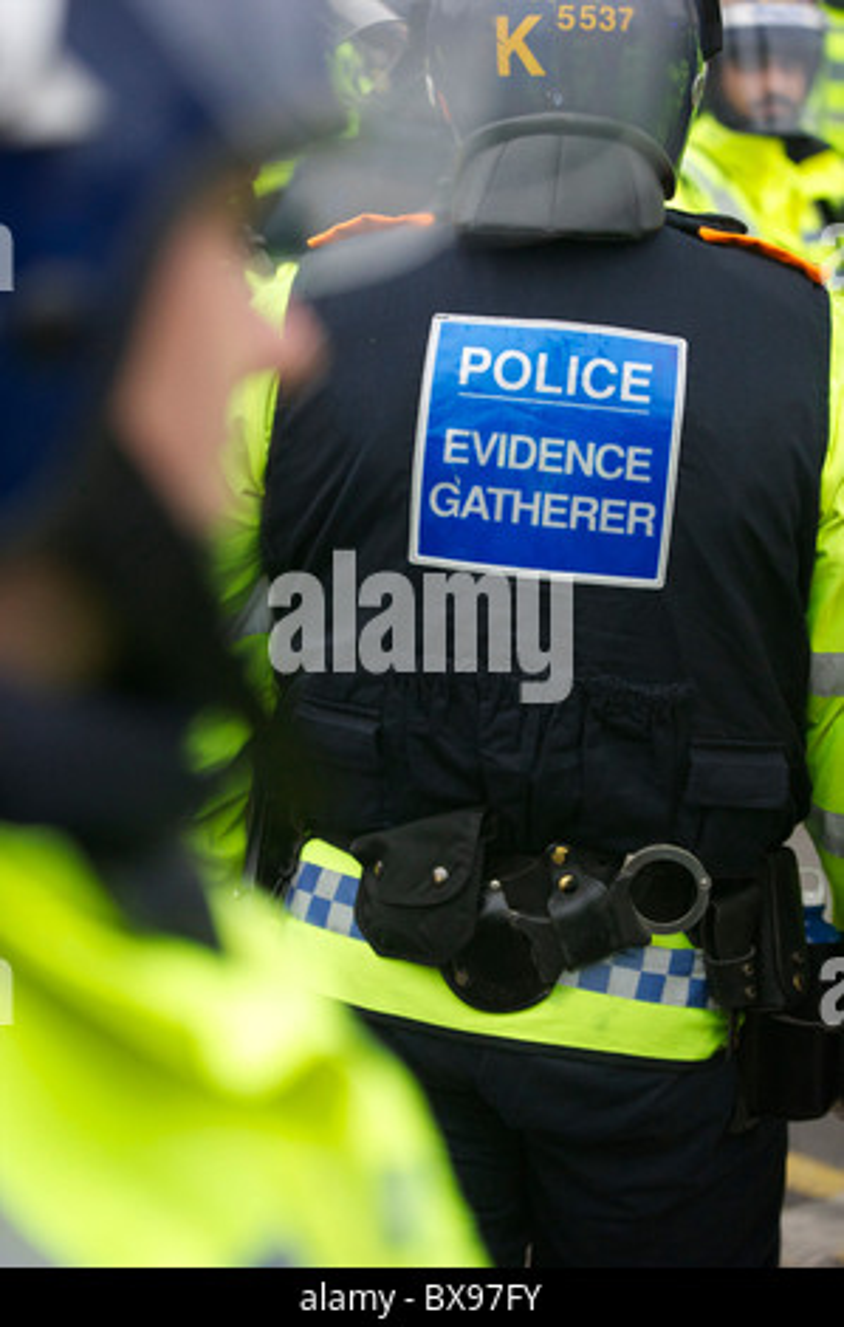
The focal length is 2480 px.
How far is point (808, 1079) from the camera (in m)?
2.226
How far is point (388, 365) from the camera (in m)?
2.150
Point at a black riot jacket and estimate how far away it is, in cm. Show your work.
Pixel: (636, 650)
Edge pixels: (563, 244), (585, 842)
Size in pixels = √((585 − 563)² + (842 − 244)²) = 598 px
Actual size ≈ 52.0 cm
Distance = focal length × actual size / size in pixels = 2480 × 52.0 / 598 = 215.7 cm
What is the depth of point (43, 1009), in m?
1.197
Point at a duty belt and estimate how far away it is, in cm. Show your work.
Pixel: (512, 947)
Edge pixels: (292, 913), (698, 952)
Size in pixels = √((698 − 292)² + (952 − 913)²) = 408 px
Actual size ≈ 36.0 cm
Distance = focal length × actual size / size in pixels = 2480 × 36.0 / 408 = 218.8 cm
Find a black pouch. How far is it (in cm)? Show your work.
Pixel: (757, 938)
Edge pixels: (746, 1009), (769, 854)
Size in pixels = √((769 − 746)² + (1009 − 854)²) = 157 px
Actual size ≈ 14.0 cm
Distance = focal length × actual size / size in pixels = 2480 × 14.0 / 157 = 221.1 cm
